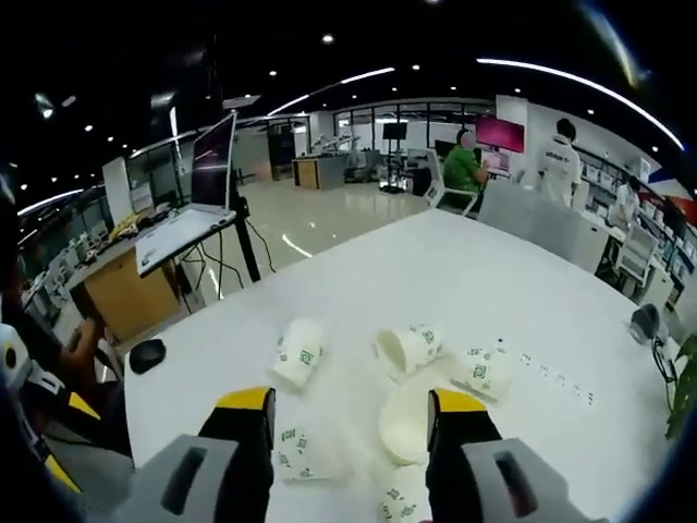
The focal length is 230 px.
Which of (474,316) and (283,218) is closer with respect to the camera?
(474,316)

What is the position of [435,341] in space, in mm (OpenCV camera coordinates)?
(112, 83, 279)

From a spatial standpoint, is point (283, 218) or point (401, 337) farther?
point (283, 218)

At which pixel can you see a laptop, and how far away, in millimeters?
(184, 223), 496 millimeters

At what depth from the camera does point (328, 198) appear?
3949 millimetres

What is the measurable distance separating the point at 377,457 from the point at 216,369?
275 mm

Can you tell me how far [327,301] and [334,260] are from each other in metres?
0.16

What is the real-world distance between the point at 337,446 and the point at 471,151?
2166 millimetres

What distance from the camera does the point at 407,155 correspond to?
4.12 meters

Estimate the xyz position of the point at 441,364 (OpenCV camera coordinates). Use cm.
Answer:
(13.7, 12.8, 30.6)

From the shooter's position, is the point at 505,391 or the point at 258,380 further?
the point at 258,380

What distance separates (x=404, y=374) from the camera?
0.983ft

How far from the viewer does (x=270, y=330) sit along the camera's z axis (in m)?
0.38

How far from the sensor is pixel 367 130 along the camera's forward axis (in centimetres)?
492.9

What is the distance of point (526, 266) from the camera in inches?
20.54

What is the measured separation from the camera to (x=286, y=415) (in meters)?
0.25

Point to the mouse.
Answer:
(144, 354)

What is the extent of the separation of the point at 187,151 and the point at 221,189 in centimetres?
611.0

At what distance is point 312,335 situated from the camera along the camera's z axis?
29.5 centimetres
